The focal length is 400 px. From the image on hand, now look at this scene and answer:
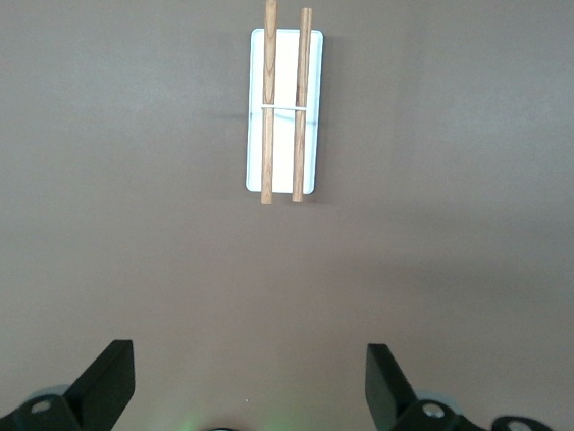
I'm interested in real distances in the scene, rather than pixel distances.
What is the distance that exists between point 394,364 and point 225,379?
0.62 m

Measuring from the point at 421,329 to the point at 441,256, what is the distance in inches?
5.02

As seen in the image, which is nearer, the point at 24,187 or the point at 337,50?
the point at 337,50

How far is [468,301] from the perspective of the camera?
0.65m

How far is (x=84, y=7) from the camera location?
1.917 feet

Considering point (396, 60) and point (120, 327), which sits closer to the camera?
point (396, 60)

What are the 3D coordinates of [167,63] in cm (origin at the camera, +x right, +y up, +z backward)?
(-18.2, 23.1, -59.7)

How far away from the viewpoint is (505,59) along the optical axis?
1.929 ft

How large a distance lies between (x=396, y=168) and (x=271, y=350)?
367 millimetres

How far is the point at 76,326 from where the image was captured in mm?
674

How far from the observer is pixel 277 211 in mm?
633

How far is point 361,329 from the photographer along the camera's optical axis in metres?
0.66

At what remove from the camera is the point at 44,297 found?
0.67 metres

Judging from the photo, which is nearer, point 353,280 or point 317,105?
point 317,105

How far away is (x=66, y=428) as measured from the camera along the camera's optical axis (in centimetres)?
9.3

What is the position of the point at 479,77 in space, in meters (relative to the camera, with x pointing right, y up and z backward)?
(0.286, 0.206, -0.593)

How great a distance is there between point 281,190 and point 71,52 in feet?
1.27
